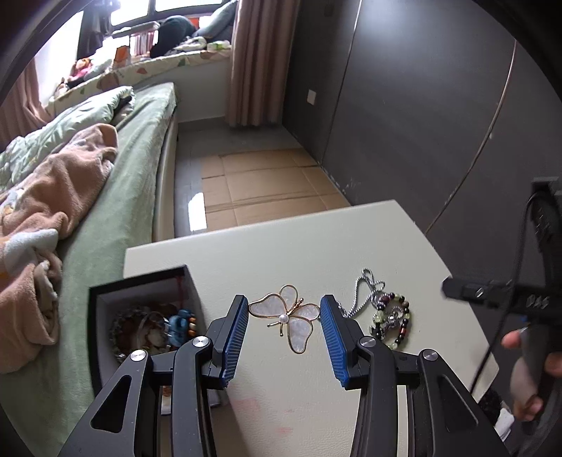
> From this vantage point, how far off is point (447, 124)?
436 millimetres
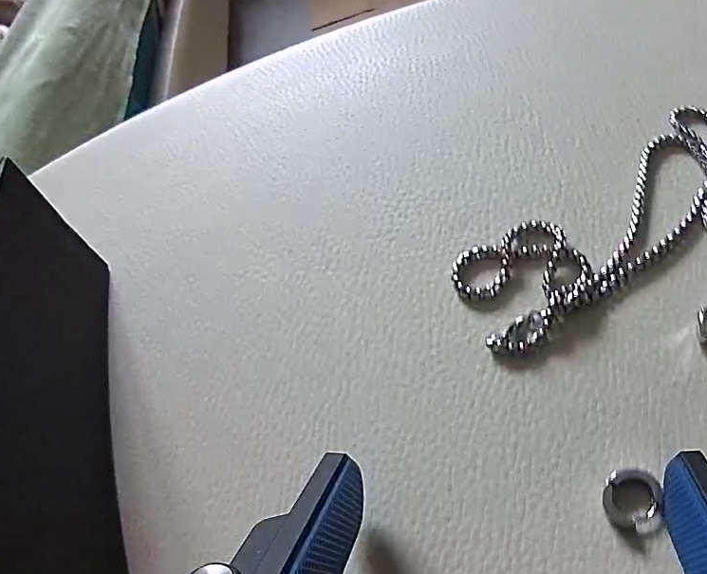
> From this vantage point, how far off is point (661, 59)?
166 millimetres
